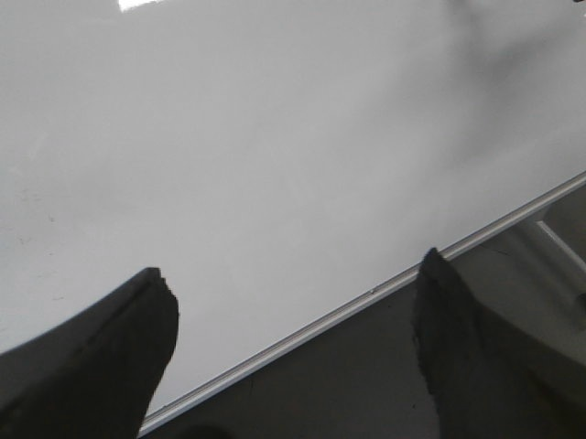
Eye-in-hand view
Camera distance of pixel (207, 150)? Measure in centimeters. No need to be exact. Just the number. 37
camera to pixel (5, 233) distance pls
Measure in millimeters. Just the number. 341
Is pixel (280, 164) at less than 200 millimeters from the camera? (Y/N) N
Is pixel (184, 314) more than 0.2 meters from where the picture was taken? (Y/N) Y
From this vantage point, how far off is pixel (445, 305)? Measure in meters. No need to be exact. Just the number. 0.10
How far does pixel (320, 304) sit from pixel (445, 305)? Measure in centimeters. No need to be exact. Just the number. 39
